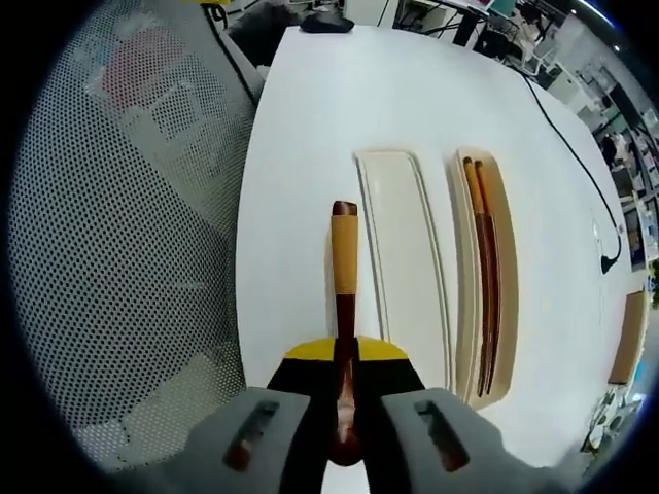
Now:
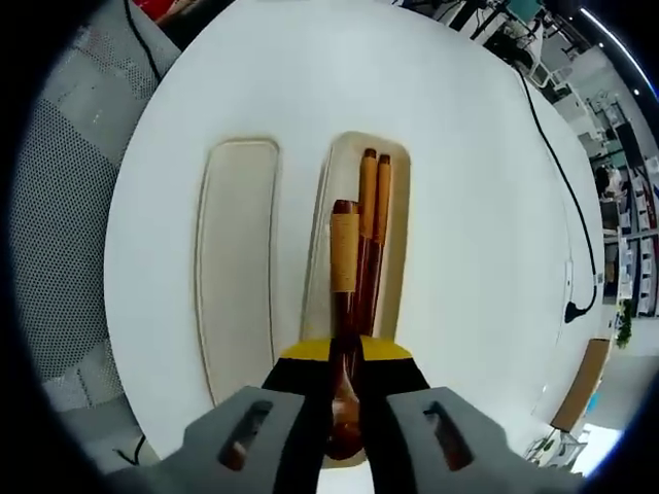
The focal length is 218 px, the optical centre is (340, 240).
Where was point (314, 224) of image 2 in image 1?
[452, 210]
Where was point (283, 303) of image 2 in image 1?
[446, 267]
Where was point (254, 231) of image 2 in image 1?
[416, 217]
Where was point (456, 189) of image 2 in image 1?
[515, 180]
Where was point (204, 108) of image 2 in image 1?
[331, 126]
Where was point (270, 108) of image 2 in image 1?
[391, 129]
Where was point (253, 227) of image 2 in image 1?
[415, 215]
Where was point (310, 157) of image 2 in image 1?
[434, 165]
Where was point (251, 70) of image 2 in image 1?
[356, 97]
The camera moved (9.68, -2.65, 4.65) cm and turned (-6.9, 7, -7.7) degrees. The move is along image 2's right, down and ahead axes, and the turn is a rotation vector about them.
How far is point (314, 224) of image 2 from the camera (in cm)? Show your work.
Same point in image 1: (452, 210)
Lens distortion: too large to triangulate
Depth ≈ 13.4 cm
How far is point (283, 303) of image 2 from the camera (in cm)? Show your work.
Same point in image 1: (446, 267)
Lens distortion: too large to triangulate
Depth ≈ 12.5 cm
